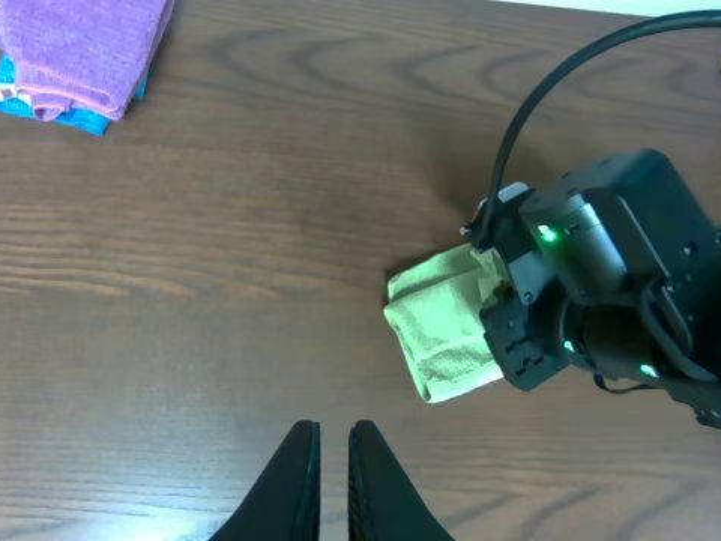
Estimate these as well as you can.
Q1. Give me the depth of the spot at pixel (x=658, y=335). (in cm) Reply in plain English.
A1. I'd estimate 22.9 centimeters.

Q2. Say the depth of the spot at pixel (x=316, y=99). (in cm) Reply in plain English.
A2. 49.9 centimeters from the camera.

Q3. how far away is the spot at pixel (x=464, y=436) from the camera in this shot
(in cm) Reply in plain English.
A3. Estimated at 44.5 centimeters.

Q4. Between the spot at pixel (x=194, y=176) and the spot at pixel (x=14, y=514), what's the distance? (in cm) Reply in plain English.
A4. I get 31.6 centimeters.

Q5. Find the distance between the spot at pixel (x=200, y=77) and the camera. (in cm) Reply in plain English.
A5. Approximately 48.1 centimeters.

Q6. The spot at pixel (x=44, y=290) is how far from the spot at pixel (x=658, y=335)? (in cm) Reply in plain English.
A6. That's roughly 44.5 centimeters.

Q7. Estimate depth: the spot at pixel (x=14, y=514). (in cm) Reply in plain English.
A7. Approximately 36.0 centimeters.

Q8. How far off is the spot at pixel (x=44, y=290) from whoever took this picture? (in cm) Reply in plain English.
A8. I'd say 40.4 centimeters.

